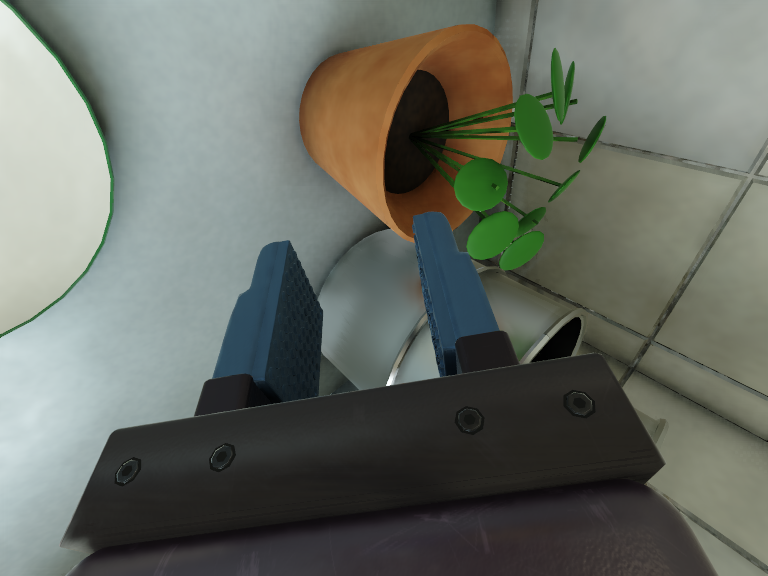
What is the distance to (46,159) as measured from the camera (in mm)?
178

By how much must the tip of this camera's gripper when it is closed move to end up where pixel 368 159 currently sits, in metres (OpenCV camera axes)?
(-0.001, -0.064, 0.071)

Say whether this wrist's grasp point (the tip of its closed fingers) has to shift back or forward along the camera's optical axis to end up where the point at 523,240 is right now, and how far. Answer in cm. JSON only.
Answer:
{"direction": "forward", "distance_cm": 7.4}

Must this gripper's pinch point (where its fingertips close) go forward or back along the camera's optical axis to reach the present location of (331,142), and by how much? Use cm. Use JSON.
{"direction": "forward", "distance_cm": 10.5}

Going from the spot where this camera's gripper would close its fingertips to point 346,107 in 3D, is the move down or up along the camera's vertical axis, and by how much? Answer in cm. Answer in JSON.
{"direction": "up", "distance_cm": 10.0}

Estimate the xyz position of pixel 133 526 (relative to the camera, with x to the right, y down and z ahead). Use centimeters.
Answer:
(-4.0, 3.8, 5.8)

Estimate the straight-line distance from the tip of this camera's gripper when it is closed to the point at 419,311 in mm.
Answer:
173

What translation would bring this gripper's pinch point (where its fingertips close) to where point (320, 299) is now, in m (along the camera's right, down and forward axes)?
(-0.056, 0.018, 0.232)

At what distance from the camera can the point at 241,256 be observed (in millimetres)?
291

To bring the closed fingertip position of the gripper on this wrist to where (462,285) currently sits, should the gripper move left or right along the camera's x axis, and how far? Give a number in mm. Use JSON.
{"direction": "right", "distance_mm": 27}

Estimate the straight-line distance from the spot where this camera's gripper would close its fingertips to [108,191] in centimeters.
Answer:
16.1

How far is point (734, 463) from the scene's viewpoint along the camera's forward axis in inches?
14.72

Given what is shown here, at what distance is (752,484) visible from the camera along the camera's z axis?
0.359m

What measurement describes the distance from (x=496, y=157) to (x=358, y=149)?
12.1 cm

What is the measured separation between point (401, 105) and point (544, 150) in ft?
0.366

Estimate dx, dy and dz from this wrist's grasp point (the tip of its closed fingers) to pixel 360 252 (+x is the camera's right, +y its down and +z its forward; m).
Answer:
(-0.015, -0.028, 0.225)

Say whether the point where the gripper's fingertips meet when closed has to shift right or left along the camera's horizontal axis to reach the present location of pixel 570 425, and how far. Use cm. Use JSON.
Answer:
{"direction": "right", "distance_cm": 3.7}

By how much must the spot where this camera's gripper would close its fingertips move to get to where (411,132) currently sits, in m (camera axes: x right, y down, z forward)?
(0.027, -0.101, 0.123)

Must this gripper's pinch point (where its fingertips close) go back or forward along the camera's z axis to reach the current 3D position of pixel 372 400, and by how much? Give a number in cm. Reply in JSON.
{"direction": "back", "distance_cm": 6.5}

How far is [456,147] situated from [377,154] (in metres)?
0.113
